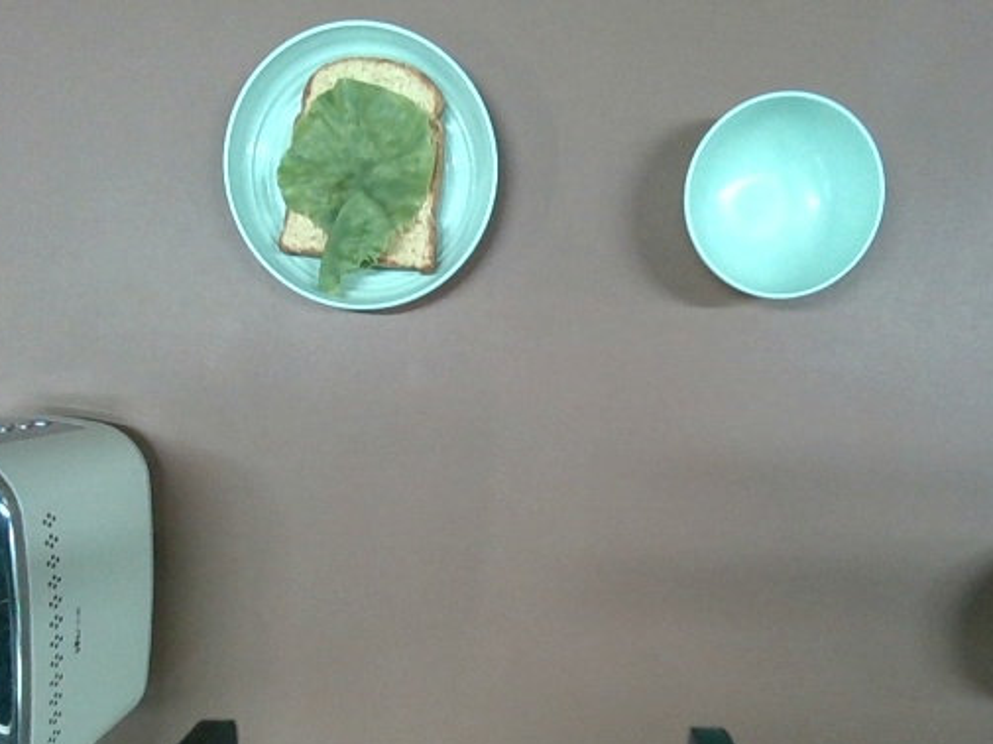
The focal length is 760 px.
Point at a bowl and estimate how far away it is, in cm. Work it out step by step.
Pixel: (787, 176)
Edges: (784, 91), (784, 298)
Span in the image = 298 − 91 = 207 px
Physical span ≈ 13.6 cm
Distance = focal length × physical span / span in the image = 760 × 13.6 / 207 = 49.9 cm
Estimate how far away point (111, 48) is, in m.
0.558
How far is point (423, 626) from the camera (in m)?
0.626
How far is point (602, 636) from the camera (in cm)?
62.2
